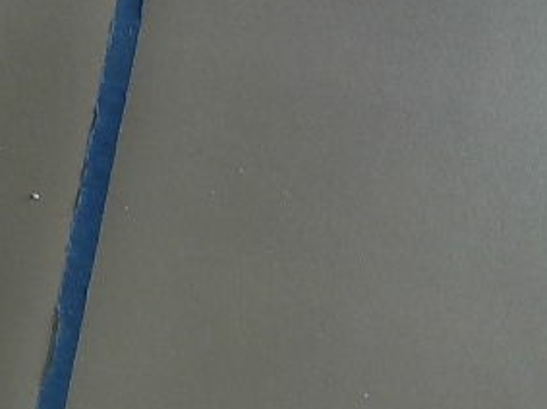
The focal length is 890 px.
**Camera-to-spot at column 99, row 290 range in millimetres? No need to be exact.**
From the viewpoint of this photo, the spot at column 99, row 290 is 315 millimetres away.

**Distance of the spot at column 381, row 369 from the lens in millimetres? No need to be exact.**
In camera coordinates, the spot at column 381, row 369 has a depth of 334 millimetres.

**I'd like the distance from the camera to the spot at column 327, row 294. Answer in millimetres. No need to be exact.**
From where the picture was taken, the spot at column 327, row 294 is about 328 millimetres away.

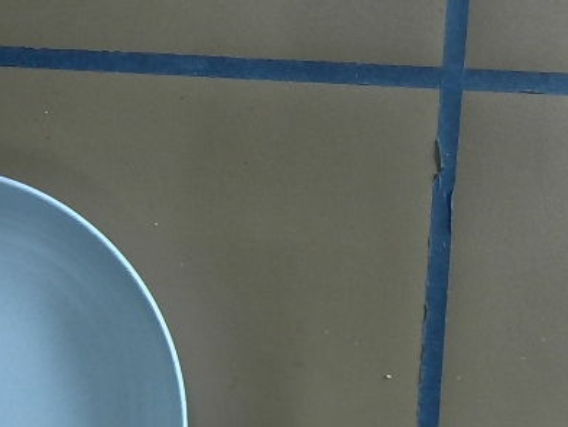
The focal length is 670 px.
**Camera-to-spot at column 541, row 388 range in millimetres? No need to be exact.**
From the viewpoint of this photo, the spot at column 541, row 388 is 304 millimetres away.

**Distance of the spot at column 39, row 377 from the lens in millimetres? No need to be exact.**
In camera coordinates, the spot at column 39, row 377 has a depth of 318 millimetres.

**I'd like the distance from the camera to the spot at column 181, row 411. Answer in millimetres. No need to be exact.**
From where the picture was taken, the spot at column 181, row 411 is about 290 millimetres away.

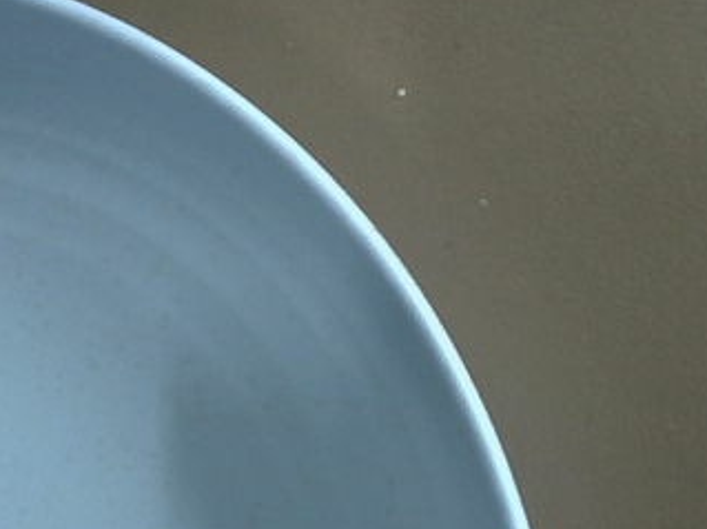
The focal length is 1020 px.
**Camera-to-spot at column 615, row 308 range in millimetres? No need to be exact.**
From the viewpoint of this photo, the spot at column 615, row 308 is 159 millimetres away.

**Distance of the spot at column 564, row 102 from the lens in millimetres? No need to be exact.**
In camera coordinates, the spot at column 564, row 102 has a depth of 160 millimetres.

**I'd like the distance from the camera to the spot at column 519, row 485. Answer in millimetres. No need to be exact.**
From where the picture was taken, the spot at column 519, row 485 is about 164 millimetres away.

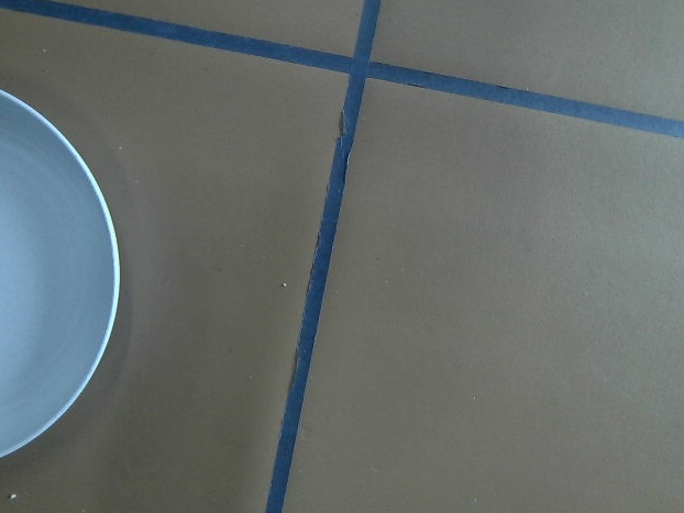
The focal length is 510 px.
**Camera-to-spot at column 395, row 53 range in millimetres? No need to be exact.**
From the viewpoint of this photo, the spot at column 395, row 53 is 312 millimetres away.

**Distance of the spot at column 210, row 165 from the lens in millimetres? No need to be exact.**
In camera coordinates, the spot at column 210, row 165 has a depth of 312 millimetres.

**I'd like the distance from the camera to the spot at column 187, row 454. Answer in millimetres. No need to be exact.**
From where the picture was taken, the spot at column 187, row 454 is about 316 millimetres away.

